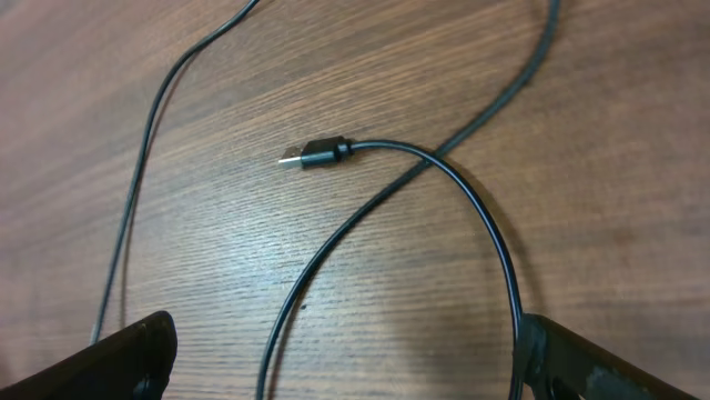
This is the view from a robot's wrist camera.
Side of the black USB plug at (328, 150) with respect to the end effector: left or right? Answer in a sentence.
With the gripper as reference, the black USB plug at (328, 150) sits to the left.
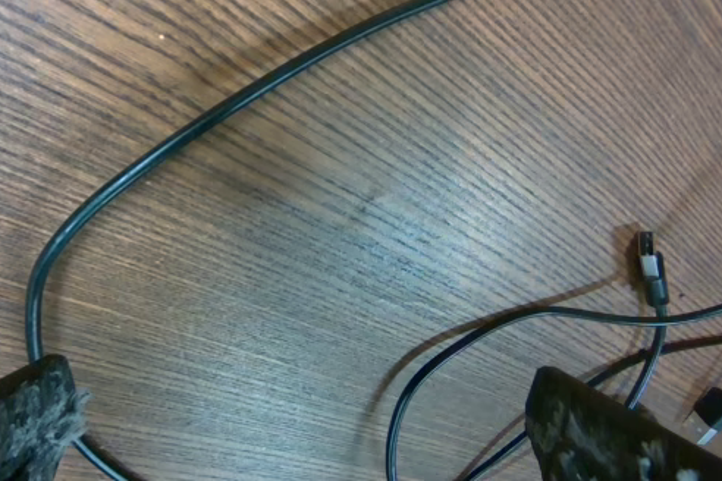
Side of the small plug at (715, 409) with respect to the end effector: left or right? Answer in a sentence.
With the gripper as reference, the small plug at (715, 409) sits to the right.
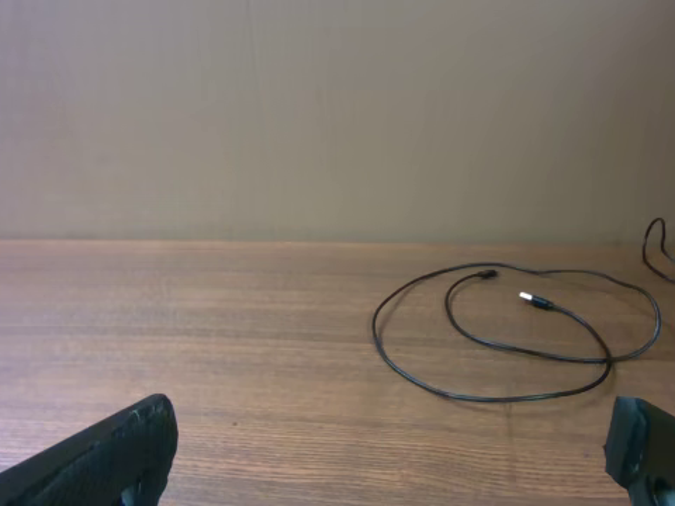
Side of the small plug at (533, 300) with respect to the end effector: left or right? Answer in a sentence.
With the gripper as reference, the small plug at (533, 300) sits to the right.
